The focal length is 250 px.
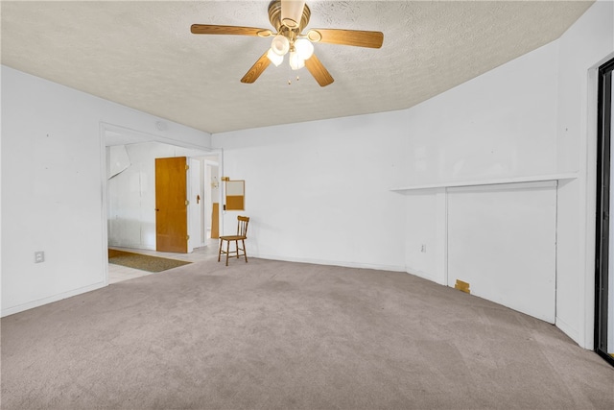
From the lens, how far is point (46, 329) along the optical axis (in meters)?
2.17

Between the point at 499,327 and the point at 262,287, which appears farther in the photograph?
the point at 262,287

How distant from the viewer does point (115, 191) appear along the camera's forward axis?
618 centimetres

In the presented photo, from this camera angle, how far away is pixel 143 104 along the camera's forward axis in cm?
345

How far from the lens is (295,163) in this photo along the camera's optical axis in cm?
452

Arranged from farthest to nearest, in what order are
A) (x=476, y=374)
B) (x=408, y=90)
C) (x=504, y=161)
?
(x=408, y=90), (x=504, y=161), (x=476, y=374)

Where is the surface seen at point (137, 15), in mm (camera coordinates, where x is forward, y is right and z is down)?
(1798, -1232, -1375)

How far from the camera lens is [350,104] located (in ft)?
11.8

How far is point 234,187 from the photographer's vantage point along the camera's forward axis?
4.98 m

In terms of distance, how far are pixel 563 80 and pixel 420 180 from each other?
1.74m

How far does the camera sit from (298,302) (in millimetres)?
2729

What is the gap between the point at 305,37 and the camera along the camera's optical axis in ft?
5.84

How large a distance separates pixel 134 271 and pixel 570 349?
5245 mm

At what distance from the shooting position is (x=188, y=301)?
2.79 m

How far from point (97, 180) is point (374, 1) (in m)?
3.68

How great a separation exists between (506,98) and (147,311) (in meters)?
4.29

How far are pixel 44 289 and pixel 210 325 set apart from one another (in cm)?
207

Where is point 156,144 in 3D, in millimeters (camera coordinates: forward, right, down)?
(5703, -3466, -1395)

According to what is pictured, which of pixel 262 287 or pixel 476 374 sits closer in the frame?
pixel 476 374

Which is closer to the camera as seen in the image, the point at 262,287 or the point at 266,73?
the point at 266,73

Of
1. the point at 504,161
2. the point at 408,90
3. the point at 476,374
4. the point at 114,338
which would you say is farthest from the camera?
the point at 408,90

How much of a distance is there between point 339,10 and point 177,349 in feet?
9.08

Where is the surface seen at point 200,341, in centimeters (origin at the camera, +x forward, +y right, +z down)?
(198, -86, 109)
